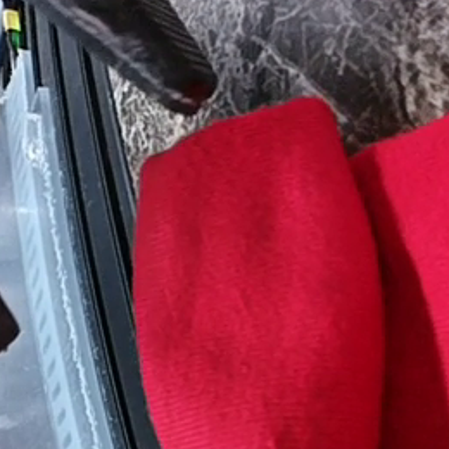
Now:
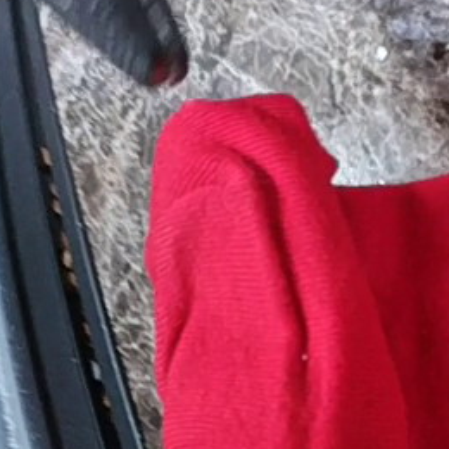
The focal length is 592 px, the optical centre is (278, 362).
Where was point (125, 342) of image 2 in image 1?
hidden
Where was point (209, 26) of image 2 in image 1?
out of view
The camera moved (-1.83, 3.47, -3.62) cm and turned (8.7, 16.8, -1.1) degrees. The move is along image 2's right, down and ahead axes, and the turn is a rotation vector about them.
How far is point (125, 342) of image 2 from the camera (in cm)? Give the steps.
In image 1: hidden, so can't triangulate
Depth by eye ≈ 16.6 cm
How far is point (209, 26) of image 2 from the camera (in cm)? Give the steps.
In image 1: out of view, so can't triangulate
Depth by eye ≈ 14.9 cm
